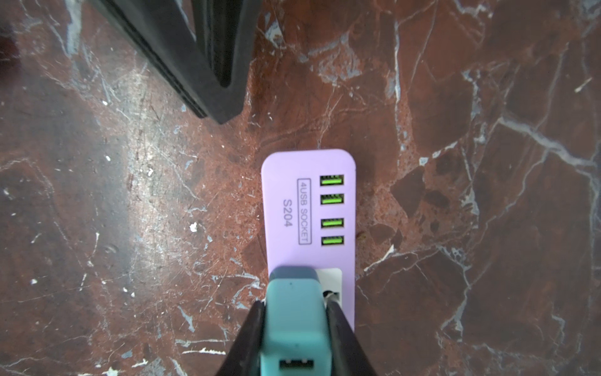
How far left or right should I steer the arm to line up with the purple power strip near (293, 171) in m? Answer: left 0.001 m
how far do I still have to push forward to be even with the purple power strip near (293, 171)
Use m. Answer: 0.037 m
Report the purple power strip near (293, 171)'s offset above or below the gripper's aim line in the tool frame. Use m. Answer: up 0.047 m
